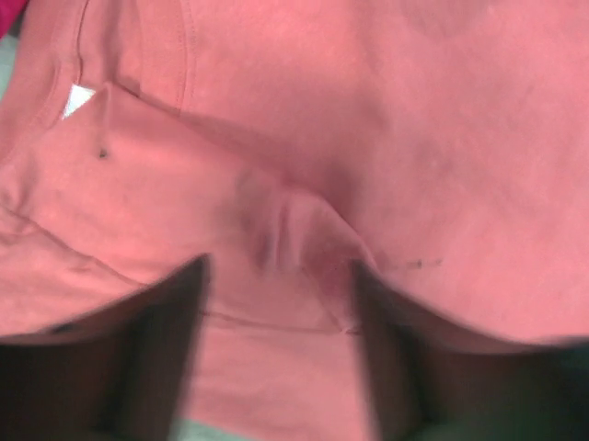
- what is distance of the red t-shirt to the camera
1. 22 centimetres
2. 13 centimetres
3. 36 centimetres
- 1
